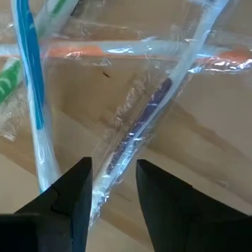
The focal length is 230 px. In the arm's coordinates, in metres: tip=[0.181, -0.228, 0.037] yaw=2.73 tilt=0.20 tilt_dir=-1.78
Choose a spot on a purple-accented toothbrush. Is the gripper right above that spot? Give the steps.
Purple-accented toothbrush: pixel (137, 129)
Going straight down, the gripper lands at: (112, 152)
Offset right in the picture ~ 0.015 m
Offset up in the picture ~ 0.013 m
Picture right, in the arm's axes = (cos(yaw), sin(yaw)) = (cos(2.73), sin(2.73)) = (-0.916, 0.400)
Picture up, in the arm's axes = (-sin(yaw), cos(yaw)) = (-0.400, -0.916)
Move = offset right * picture right + offset up * picture up = 0.015 * (-0.916, 0.400) + 0.013 * (-0.400, -0.916) = (-0.019, -0.006) m
Target = tip + move = (0.181, -0.228) + (-0.019, -0.006) = (0.162, -0.234) m
Length of the move = sqrt((-0.019)**2 + (-0.006)**2) = 0.01992 m
Lined up (within 0.02 m)? 0.01992 < 0.02, so yes
